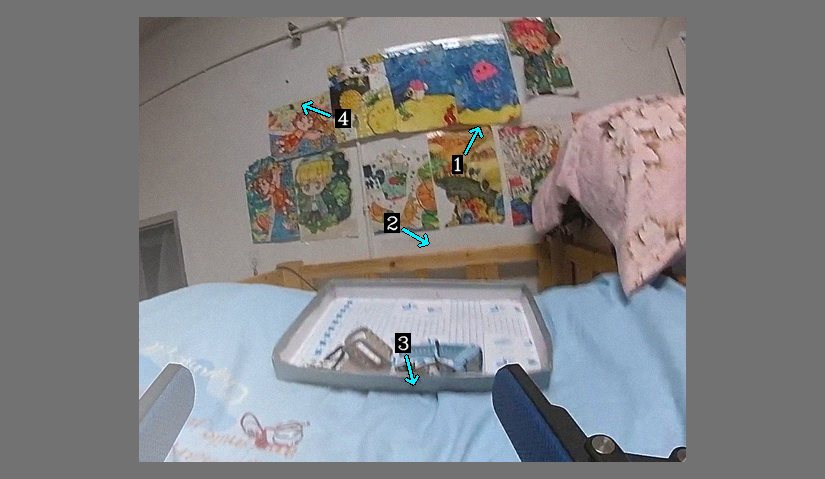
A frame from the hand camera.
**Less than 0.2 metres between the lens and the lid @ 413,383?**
no

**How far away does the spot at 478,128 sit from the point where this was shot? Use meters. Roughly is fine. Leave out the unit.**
1.3

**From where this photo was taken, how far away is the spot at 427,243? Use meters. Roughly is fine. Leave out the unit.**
1.3

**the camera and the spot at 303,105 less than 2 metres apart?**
yes

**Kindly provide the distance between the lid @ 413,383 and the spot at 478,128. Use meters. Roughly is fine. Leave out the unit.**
1.1

